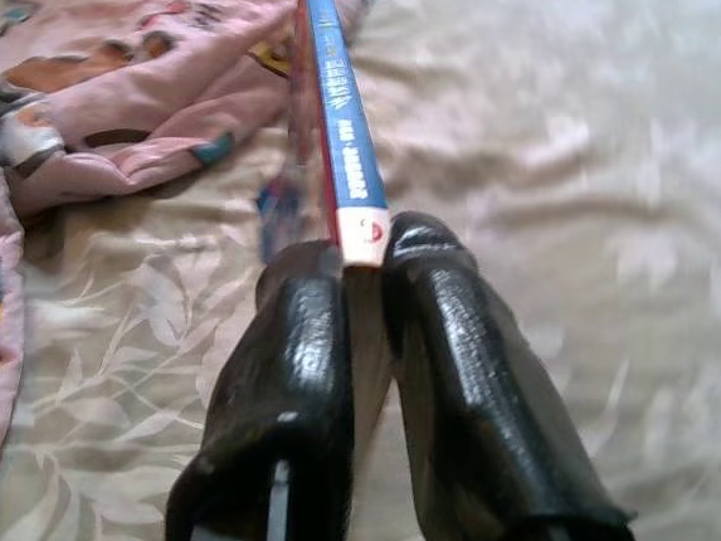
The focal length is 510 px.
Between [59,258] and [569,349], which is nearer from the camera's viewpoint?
[569,349]

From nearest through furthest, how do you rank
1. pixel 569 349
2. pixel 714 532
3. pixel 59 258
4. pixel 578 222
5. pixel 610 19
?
1. pixel 714 532
2. pixel 569 349
3. pixel 578 222
4. pixel 59 258
5. pixel 610 19

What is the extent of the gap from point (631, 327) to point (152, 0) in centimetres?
59.1

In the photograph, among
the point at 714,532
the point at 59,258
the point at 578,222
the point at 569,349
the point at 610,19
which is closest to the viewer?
the point at 714,532

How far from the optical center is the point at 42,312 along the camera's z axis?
0.992 ft

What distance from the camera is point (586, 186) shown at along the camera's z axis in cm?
29.8

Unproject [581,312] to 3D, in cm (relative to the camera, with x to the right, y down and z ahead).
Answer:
(10.8, 2.1, 24.9)

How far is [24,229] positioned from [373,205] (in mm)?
349

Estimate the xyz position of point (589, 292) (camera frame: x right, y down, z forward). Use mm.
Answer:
(115, 11, 255)

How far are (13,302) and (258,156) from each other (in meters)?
0.183

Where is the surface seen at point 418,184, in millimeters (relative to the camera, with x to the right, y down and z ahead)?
(37, -56, 324)

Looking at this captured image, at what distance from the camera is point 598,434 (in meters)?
0.214

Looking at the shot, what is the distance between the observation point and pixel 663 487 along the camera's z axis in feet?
0.651

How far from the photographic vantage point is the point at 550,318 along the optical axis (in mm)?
250

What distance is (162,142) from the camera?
365mm

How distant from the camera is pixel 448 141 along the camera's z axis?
1.130 ft

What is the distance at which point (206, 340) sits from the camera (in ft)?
0.904

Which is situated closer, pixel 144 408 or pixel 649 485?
pixel 649 485

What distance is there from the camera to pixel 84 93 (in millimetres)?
379

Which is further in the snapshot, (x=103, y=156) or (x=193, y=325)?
(x=103, y=156)

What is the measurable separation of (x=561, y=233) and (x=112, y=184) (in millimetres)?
293

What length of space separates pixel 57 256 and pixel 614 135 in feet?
1.229
